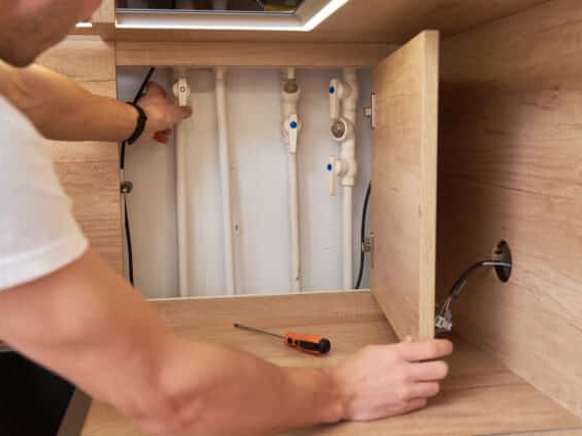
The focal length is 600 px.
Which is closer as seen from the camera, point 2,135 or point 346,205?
point 2,135

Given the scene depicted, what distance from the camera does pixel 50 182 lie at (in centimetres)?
49

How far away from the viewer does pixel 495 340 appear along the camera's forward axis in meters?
1.14

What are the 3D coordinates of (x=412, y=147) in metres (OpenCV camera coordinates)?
(0.20, -0.11, 0.97)

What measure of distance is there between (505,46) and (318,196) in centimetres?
65

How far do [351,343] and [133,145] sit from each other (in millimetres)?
724

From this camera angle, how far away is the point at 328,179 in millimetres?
1575

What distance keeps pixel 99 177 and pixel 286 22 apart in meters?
0.52

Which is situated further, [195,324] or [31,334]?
[195,324]

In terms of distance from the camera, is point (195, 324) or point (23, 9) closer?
point (23, 9)

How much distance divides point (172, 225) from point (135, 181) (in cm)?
14

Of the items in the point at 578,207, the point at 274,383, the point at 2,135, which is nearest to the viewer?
the point at 2,135

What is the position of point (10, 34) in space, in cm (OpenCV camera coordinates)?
(-39, -25, 82)

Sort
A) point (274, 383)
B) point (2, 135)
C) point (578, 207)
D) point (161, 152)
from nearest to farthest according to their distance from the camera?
point (2, 135)
point (274, 383)
point (578, 207)
point (161, 152)

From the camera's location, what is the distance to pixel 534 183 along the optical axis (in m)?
1.00

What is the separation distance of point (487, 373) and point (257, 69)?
35.9 inches

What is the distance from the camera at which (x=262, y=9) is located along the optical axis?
1.11 meters

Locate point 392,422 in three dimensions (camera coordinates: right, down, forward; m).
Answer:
(0.15, 0.30, 0.87)

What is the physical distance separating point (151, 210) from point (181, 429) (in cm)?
93

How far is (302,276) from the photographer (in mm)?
1621

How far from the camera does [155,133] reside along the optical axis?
139 cm

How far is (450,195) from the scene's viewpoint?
4.38ft

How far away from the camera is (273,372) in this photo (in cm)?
76
